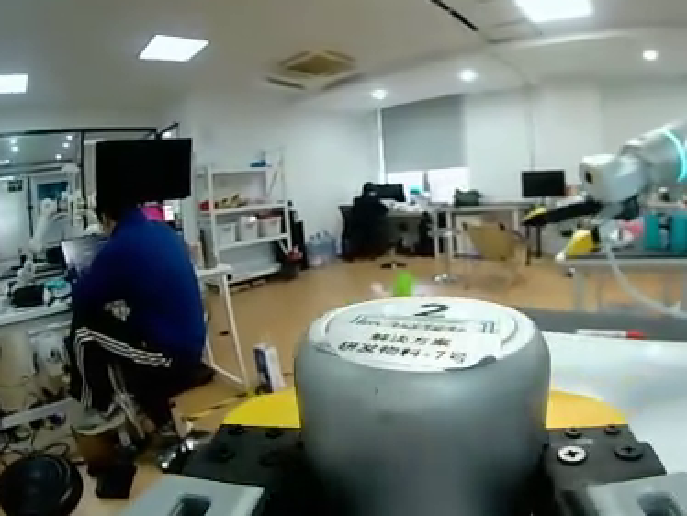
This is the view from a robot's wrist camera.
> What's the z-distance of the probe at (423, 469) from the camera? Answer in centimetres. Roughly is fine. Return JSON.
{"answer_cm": 6}
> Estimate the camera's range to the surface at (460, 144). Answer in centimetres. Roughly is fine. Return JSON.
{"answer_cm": 526}
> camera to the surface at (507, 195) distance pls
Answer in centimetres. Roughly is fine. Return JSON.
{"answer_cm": 497}
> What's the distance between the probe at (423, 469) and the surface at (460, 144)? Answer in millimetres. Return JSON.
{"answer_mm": 5703}
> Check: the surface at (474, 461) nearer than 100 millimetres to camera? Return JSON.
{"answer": true}
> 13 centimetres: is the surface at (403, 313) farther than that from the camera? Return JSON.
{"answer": false}
